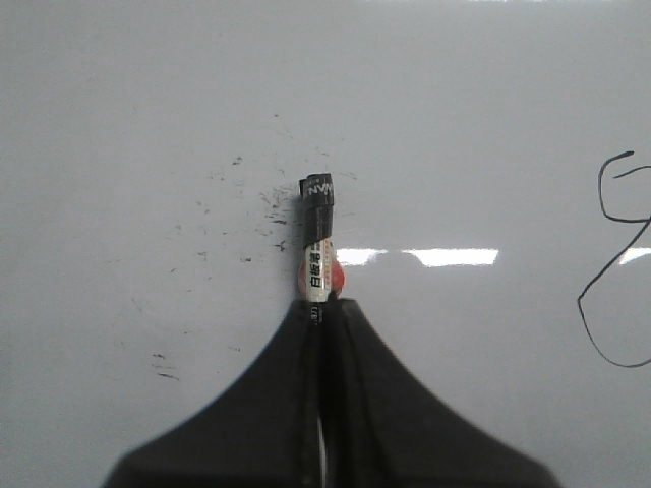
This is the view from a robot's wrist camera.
Please report the distance between the lens and the point at [179, 144]. Use inches. Round it. Format: JSON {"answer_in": 13}
Along the viewing direction, how far away is the point at [73, 391]? Use inches. Round it. Format: JSON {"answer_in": 13}
Guess how far the point at [60, 293] is from the lens. Use inches. Round it. Format: JSON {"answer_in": 13}
